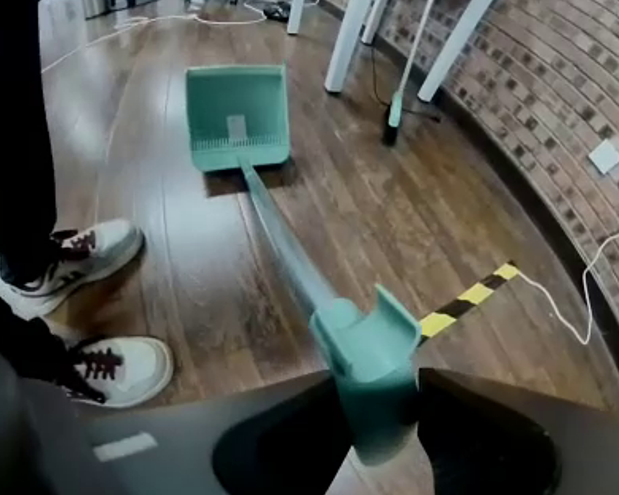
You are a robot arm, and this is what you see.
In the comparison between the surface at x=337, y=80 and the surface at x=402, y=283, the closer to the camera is the surface at x=402, y=283.
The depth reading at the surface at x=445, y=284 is 50.9cm.
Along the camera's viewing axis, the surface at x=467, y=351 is 42.9cm out.
